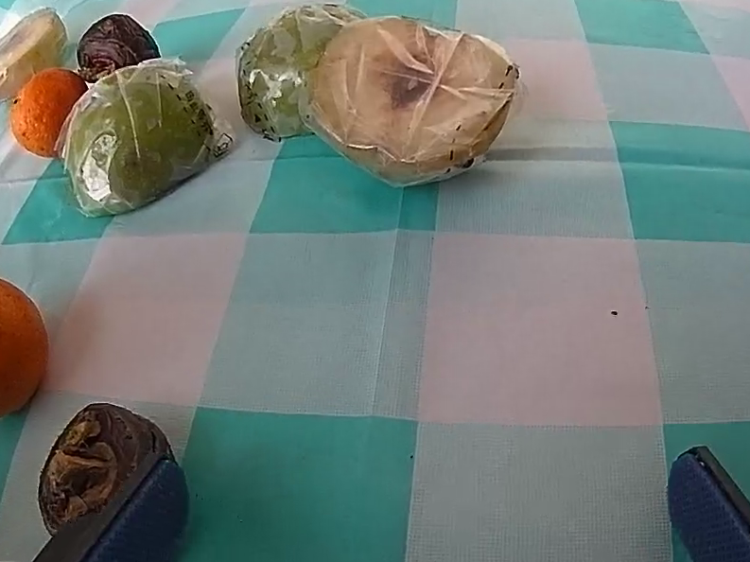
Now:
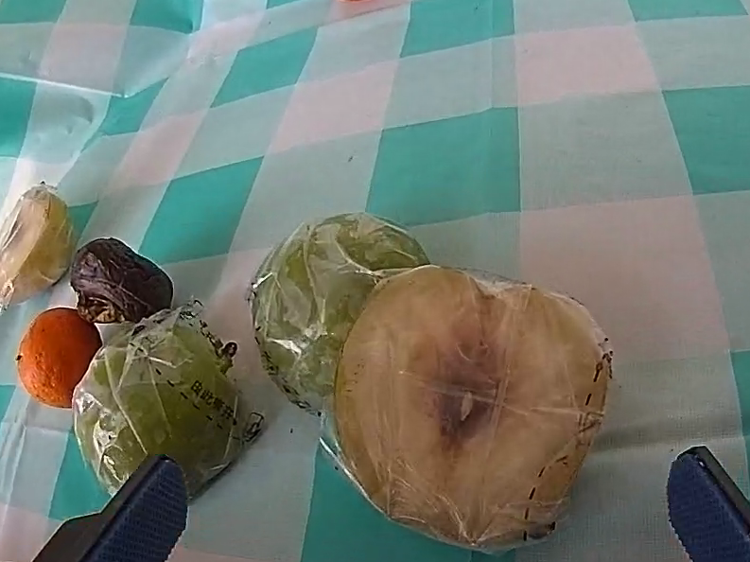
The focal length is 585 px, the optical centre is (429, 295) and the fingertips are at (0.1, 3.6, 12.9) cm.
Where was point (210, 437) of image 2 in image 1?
[189, 136]
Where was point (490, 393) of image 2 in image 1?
[430, 77]
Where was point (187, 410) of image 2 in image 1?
[178, 109]
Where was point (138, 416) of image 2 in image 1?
[138, 105]
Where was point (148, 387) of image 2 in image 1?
[151, 86]
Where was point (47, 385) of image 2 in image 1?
[38, 120]
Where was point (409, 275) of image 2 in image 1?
[377, 21]
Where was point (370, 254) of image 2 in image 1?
[345, 20]
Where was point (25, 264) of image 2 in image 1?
[22, 58]
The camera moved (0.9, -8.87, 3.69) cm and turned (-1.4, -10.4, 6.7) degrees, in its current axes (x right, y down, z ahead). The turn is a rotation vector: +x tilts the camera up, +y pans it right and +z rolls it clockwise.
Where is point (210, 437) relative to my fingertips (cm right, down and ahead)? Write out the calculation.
Match in image 1: (189, 136)
Lens distortion: too large to triangulate
Depth by eye ≈ 15.2 cm
Right of the camera ≈ -6.1 cm
Down from the camera ≈ 4.0 cm
Offset = (right, down, depth) - fingertips = (-6.1, 4.0, 15.2) - (0.1, 3.6, 12.9) = (-6.2, 0.4, 2.3) cm
Would closing now pinch that exact spot? no
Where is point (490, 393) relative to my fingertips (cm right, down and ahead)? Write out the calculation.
Match in image 1: (430, 77)
Lens distortion: small
Without the rotation = (430, 77) rotated by (1.4, 10.4, -6.7) degrees = (511, 53)
Parallax in y = 53 - 393 = -340 px
Pixels from centre = 53 - 295 = -242 px
Depth = (focal length * move down - pixels from centre * move ahead) / parallax = (585 * (-8.87) - (-242) * 3.69) / (-340) = (-5188.95 - (-892.98)) / (-340) = -4295.97 / (-340) = 12.6 cm
Right of the camera = (x - centre x) * depth / focal length = (490 - 429) * 12.6 / 585 = 1.3 cm
Down from the camera = (y - centre y) * depth / focal length = (393 - 295) * 12.6 / 585 = 2.1 cm
Offset = (right, down, depth) - fingertips = (1.3, 2.1, 12.6) - (0.1, 3.6, 12.9) = (1.2, -1.5, -0.3) cm
Would closing now pinch that exact spot? maybe
